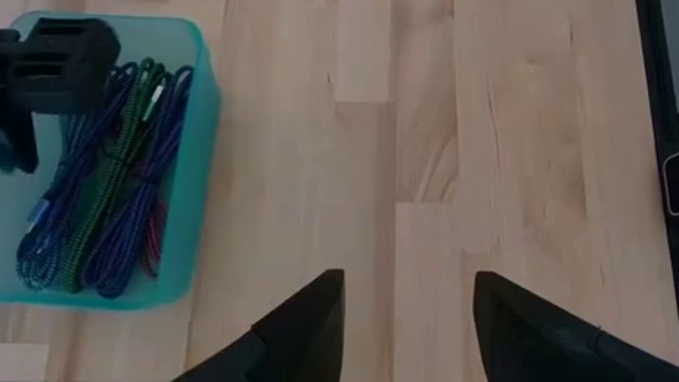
the teal tray at x=3, y=193 L/R of the fingertips = left
the teal tray at x=3, y=193 along-axis offset from the jaw tips (inches) = 9
